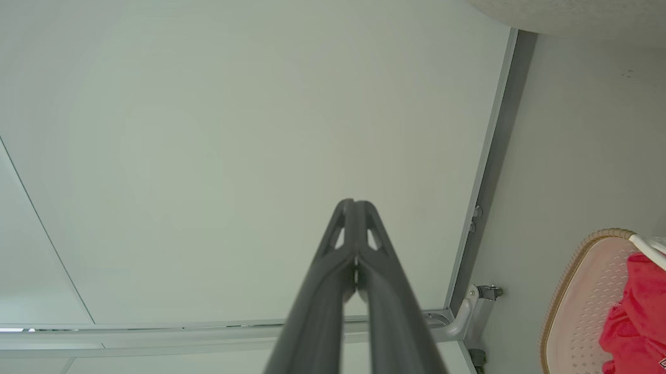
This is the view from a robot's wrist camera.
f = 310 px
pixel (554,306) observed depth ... 44.3 centimeters
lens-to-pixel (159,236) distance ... 87.5 centimeters
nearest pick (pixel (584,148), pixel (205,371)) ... pixel (584,148)
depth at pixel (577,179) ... 57.3 centimeters
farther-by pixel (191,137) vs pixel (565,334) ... 28.9 centimeters
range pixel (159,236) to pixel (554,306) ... 91.4 centimeters
